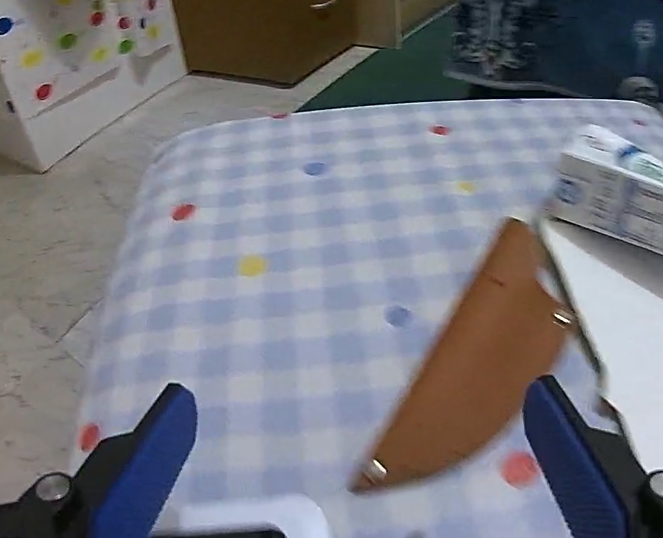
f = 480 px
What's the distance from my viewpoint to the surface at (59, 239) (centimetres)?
~97.5 centimetres
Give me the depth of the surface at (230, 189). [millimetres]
~302 millimetres
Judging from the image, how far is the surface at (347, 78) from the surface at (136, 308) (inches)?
~49.9 inches
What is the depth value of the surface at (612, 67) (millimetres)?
~440 millimetres
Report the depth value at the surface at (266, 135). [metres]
~0.347 metres
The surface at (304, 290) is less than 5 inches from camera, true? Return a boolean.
false
